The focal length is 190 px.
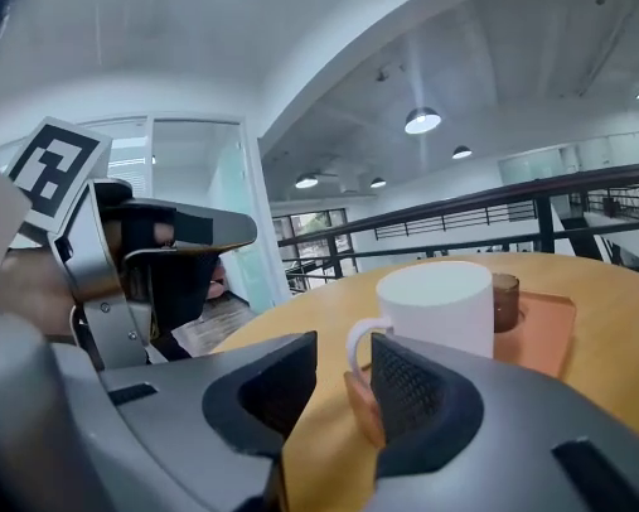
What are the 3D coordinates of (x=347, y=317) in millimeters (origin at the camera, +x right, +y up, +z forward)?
(64, -147, 442)

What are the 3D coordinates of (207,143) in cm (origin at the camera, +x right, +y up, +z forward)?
(-113.7, 107.8, 159.0)

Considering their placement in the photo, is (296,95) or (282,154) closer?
(296,95)

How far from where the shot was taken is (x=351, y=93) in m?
2.602

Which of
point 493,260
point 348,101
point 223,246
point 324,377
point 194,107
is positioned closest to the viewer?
point 223,246

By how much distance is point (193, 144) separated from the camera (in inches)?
59.18

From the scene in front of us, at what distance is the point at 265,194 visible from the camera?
1.857 m

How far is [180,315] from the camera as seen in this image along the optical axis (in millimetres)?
144

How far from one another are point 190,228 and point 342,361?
0.284 m

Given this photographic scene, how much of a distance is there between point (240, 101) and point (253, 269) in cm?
186.5

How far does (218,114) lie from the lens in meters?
1.537

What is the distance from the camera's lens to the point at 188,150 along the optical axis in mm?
1485

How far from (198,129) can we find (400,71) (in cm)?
298.0

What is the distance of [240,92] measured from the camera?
1.646 m

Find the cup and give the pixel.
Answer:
(436,307)

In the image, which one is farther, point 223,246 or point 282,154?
point 282,154

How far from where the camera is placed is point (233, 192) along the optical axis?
6.759ft

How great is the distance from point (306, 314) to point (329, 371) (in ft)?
0.804
